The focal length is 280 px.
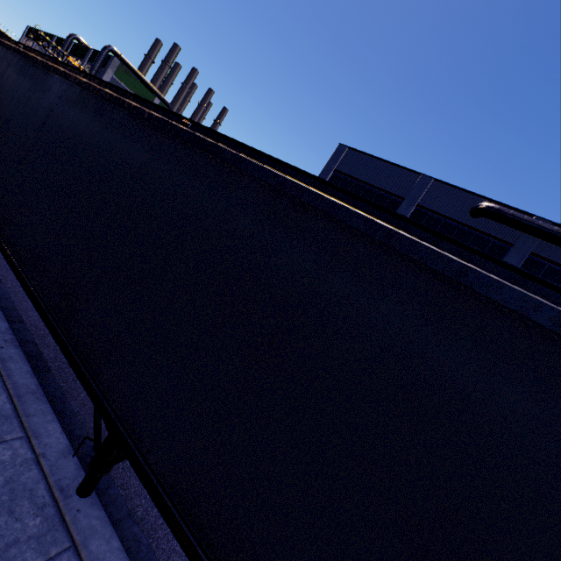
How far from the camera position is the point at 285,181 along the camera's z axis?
2.32m

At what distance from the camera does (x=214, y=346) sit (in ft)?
7.54

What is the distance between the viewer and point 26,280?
3.63 m

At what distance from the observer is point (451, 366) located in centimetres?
162

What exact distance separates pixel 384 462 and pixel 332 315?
3.02ft

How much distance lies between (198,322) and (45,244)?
2.79 metres

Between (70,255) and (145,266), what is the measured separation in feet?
4.28

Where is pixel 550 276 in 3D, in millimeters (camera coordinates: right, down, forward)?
(17462, -256, 18172)

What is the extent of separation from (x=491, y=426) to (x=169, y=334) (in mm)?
2369

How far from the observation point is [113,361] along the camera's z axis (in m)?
2.73

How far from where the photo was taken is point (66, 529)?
253cm

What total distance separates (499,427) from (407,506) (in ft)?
2.20

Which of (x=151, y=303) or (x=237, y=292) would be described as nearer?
(x=237, y=292)

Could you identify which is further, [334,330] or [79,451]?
[79,451]

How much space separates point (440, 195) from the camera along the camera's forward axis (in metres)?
21.7

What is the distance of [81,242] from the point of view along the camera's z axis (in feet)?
10.9

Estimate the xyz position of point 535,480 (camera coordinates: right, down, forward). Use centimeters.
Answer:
(126, 99, 139)

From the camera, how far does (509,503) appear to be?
141 cm

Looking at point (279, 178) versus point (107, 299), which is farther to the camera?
point (107, 299)

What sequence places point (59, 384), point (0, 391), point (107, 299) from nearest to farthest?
point (107, 299) → point (0, 391) → point (59, 384)

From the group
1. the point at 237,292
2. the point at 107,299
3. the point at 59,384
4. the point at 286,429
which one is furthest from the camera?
the point at 59,384

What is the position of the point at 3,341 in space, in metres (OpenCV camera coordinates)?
(-3.85, 0.84, 3.89)

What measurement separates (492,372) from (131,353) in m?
2.81
